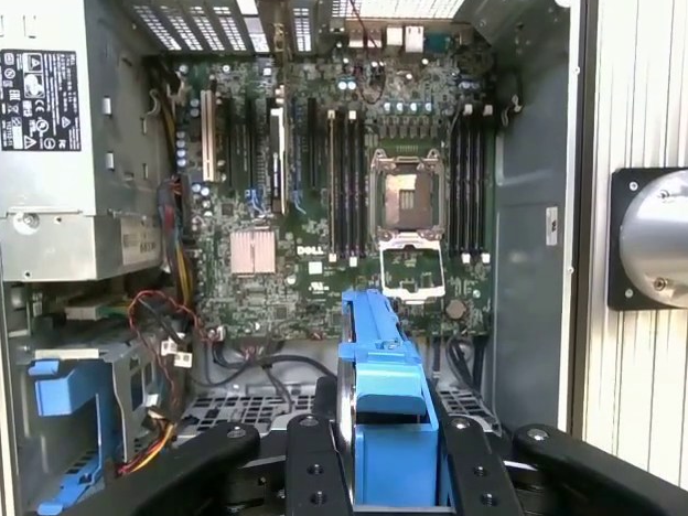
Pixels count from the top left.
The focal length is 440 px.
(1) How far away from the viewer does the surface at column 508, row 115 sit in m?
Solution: 0.420 m
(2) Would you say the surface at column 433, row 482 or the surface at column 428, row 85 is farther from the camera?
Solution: the surface at column 428, row 85
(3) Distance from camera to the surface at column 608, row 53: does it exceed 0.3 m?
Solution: yes
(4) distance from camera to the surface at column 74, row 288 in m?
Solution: 0.351 m
